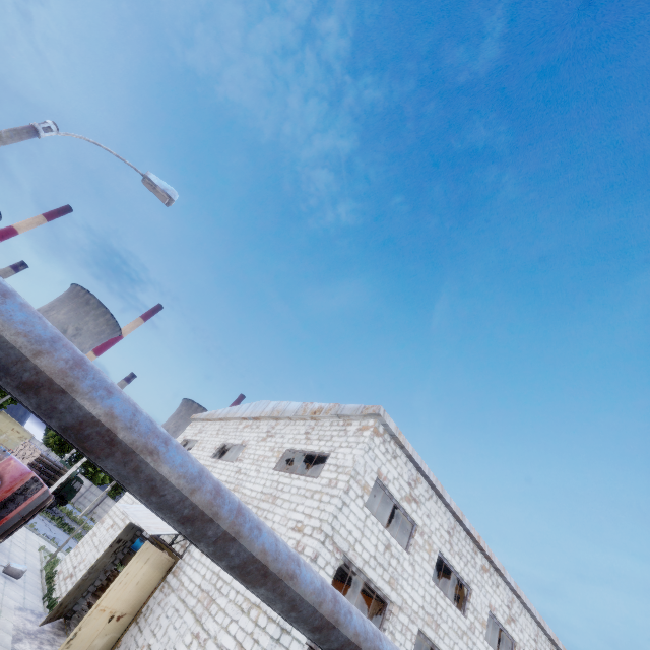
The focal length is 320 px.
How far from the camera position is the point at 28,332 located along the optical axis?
272cm

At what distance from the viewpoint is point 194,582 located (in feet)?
35.4

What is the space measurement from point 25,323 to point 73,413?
85 cm

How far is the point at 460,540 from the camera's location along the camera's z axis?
13.5 metres

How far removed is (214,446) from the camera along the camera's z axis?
61.7 ft

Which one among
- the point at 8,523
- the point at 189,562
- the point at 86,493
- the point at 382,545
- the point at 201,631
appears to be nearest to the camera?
the point at 201,631

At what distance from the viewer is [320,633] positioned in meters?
3.90

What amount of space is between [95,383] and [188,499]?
1.42 m

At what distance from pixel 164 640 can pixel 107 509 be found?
5980cm

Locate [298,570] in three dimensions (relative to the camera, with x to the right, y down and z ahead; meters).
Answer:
(-0.32, 2.90, 3.84)

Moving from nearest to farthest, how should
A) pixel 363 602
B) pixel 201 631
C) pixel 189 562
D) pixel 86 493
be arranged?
pixel 201 631 < pixel 189 562 < pixel 363 602 < pixel 86 493

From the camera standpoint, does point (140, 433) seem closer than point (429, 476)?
Yes

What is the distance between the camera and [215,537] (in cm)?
334

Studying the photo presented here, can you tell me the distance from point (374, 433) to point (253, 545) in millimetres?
8540

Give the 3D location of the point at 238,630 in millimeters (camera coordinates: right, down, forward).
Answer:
(-2244, 7887, 8398)

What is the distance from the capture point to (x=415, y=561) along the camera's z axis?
37.8 ft

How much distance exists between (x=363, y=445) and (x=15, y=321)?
33.6ft

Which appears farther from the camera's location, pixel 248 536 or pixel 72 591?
pixel 72 591

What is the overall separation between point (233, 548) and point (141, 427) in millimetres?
1616

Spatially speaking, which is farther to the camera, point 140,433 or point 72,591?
point 72,591

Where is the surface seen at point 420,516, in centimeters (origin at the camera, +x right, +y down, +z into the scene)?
(362, 721, 1224)

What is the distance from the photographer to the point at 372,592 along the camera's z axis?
11.0 metres

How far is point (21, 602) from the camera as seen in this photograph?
537 inches
